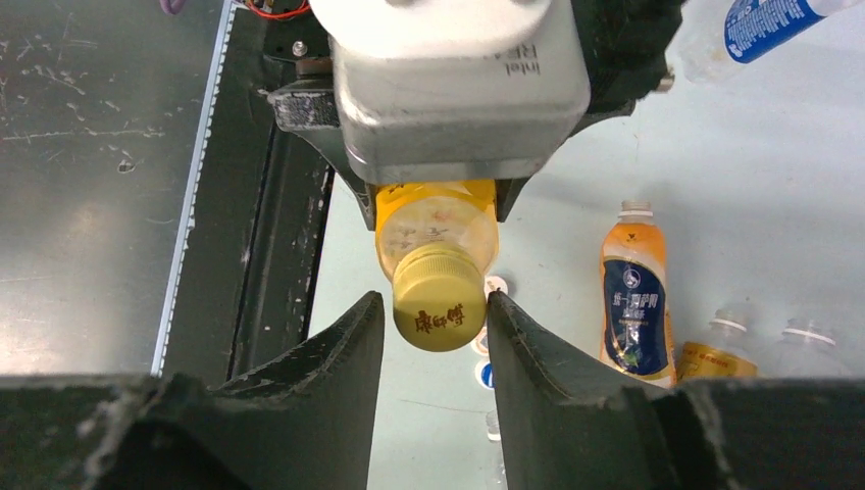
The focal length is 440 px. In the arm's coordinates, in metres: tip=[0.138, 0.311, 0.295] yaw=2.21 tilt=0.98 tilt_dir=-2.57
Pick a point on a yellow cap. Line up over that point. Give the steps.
Yellow cap: pixel (440, 300)
Where the gripper would land: (433, 298)
Gap right in the image ~ 0.000 m
Gap up in the image ~ 0.000 m
Image right, in the arm's axes = (cos(yaw), sin(yaw)) = (cos(2.21), sin(2.21)) = (-0.597, 0.803)
Image up, in the arm's axes = (-sin(yaw), cos(yaw)) = (-0.803, -0.597)
Move = gap right * image right + gap up * image up = 0.000 * (-0.597, 0.803) + 0.000 * (-0.803, -0.597) = (0.000, 0.000) m
Target = tip + move = (0.138, 0.311) + (0.000, 0.000) = (0.138, 0.311) m
Length of the move = sqrt(0.000**2 + 0.000**2) = 0.000 m
Already lined up (within 0.02 m)? 0.000 < 0.02, so yes
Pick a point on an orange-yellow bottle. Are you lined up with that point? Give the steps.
Orange-yellow bottle: pixel (638, 329)
Where the gripper would land: (433, 298)
Gap right in the image ~ 0.208 m
Gap up in the image ~ -0.036 m
Image right, in the arm's axes = (cos(yaw), sin(yaw)) = (cos(2.21), sin(2.21)) = (-0.597, 0.803)
Image up, in the arm's axes = (-sin(yaw), cos(yaw)) = (-0.803, -0.597)
Move = gap right * image right + gap up * image up = 0.208 * (-0.597, 0.803) + (-0.036) * (-0.803, -0.597) = (-0.095, 0.189) m
Target = tip + move = (0.138, 0.311) + (-0.095, 0.189) = (0.043, 0.500) m
Length of the move = sqrt((-0.095)**2 + 0.189**2) = 0.212 m
Lined up (within 0.02 m)? 0.212 >= 0.02, so no
